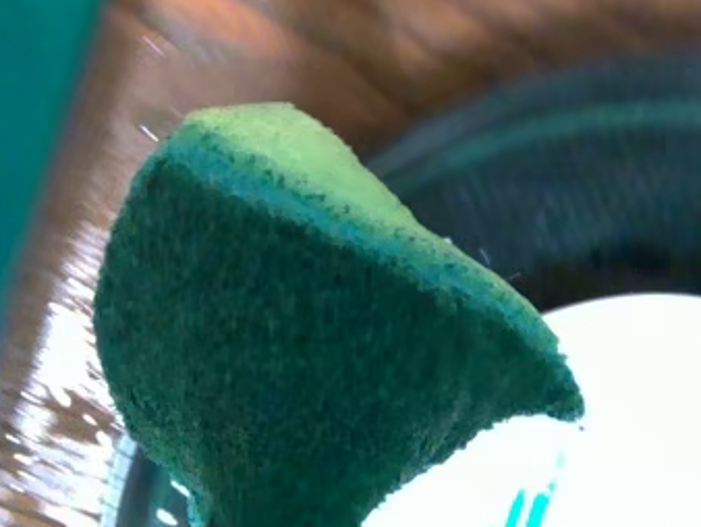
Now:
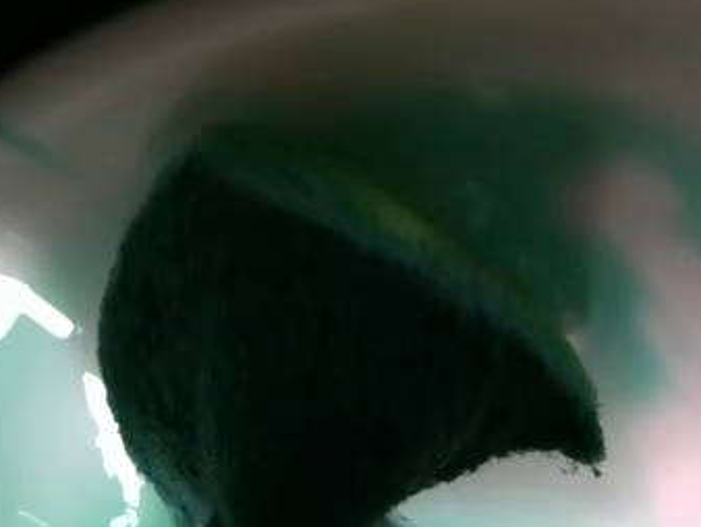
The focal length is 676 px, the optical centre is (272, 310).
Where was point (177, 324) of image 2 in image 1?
moved
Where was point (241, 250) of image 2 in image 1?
moved
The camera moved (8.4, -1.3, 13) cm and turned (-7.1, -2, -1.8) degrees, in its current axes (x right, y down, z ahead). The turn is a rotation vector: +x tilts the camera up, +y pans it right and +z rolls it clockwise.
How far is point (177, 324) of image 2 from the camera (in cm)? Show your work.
Match in image 1: it moved, so can't triangulate
Depth by eye ≈ 9.6 cm
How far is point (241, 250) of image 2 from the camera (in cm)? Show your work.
Match in image 1: it moved, so can't triangulate
Depth by eye ≈ 9.1 cm
